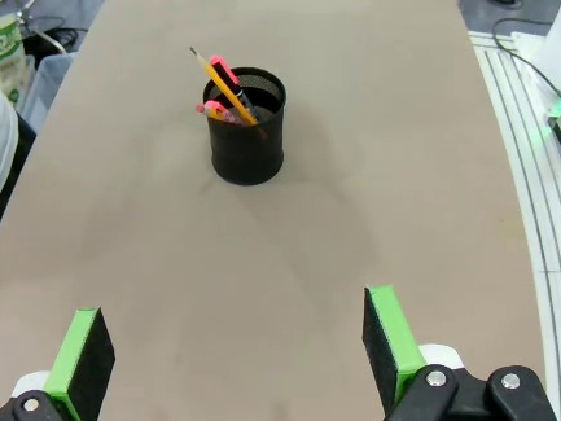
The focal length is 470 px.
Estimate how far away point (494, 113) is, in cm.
55.5
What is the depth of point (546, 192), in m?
0.63
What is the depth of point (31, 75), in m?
1.97
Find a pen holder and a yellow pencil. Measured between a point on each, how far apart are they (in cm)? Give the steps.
Pen holder: at (248, 156), depth ≈ 47.6 cm
Yellow pencil: at (242, 110), depth ≈ 45.2 cm
Difference in the image plane ≈ 4.3 cm
Depth difference = 47.6 − 45.2 = 2.4 cm
Straight-line distance = √(difference in the image plane² + depth difference²) = √(4.3² + 2.4²) = 4.9 cm
